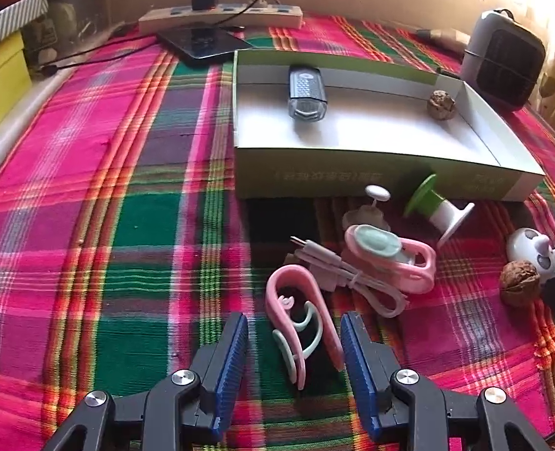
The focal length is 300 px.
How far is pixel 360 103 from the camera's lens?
0.245 m

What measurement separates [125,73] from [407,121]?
292mm

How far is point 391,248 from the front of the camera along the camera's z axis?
129 mm

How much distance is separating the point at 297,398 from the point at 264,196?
103 millimetres

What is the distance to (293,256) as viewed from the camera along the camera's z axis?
140 mm

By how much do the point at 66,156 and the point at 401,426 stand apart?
0.834 feet

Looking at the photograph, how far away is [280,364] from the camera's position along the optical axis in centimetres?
11.6

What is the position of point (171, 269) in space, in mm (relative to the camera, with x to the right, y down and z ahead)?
(-52, 21, 139)

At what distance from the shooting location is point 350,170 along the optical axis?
0.501ft

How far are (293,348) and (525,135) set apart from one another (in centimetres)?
40.0

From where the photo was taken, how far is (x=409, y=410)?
0.204 feet

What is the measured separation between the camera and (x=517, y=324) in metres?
0.130

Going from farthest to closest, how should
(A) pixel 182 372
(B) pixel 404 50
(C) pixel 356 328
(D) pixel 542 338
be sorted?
(B) pixel 404 50
(D) pixel 542 338
(C) pixel 356 328
(A) pixel 182 372

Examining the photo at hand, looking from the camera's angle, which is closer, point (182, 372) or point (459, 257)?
point (182, 372)

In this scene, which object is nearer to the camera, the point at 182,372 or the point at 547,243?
the point at 182,372

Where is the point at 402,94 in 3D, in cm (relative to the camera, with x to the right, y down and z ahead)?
(12.5, -13.6, 26.7)

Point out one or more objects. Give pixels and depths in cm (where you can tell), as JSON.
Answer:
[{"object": "black bike light", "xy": [305, 95], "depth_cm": 20.0}, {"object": "green-and-white spool", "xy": [437, 207], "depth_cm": 14.8}, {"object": "knobbly nut", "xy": [441, 103], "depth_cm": 23.2}, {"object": "walnut", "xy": [518, 282], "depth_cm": 12.6}, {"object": "cable", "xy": [363, 279]}, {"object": "shallow green-sided box", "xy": [371, 178], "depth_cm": 15.9}]

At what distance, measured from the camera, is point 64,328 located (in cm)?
11.4
